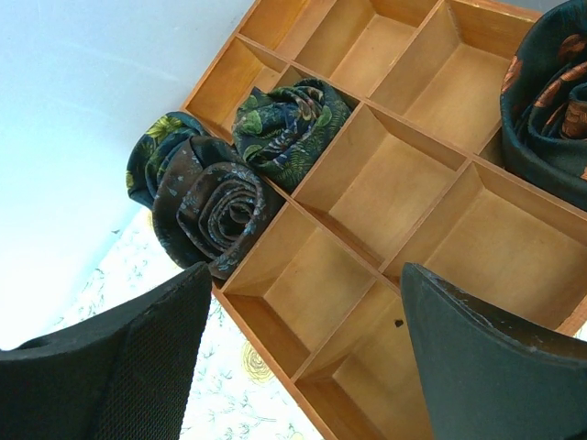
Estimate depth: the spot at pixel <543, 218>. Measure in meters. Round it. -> Roughly 0.22 m
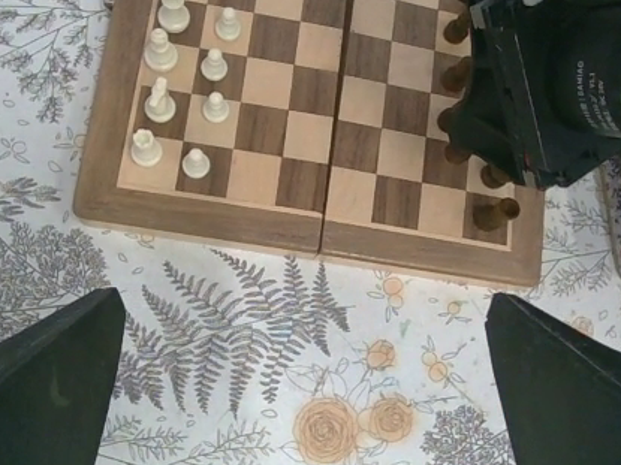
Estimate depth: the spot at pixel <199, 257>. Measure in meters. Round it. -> Roughly 0.40 m
